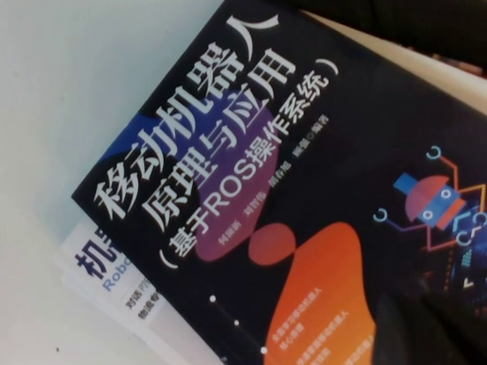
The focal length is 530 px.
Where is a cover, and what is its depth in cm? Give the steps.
Position in the image: (291, 180)
Endpoints: (207, 342), (416, 78)
Size in pixels = sqrt((416 - 207)^2 + (342 - 78)^2) = 337 px
True size: about 17.5 cm
Distance = focal length * true size / size in pixels = 530 * 17.5 / 337 = 27.5 cm
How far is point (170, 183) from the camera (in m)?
0.32
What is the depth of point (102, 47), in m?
0.45
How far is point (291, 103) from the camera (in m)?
0.30
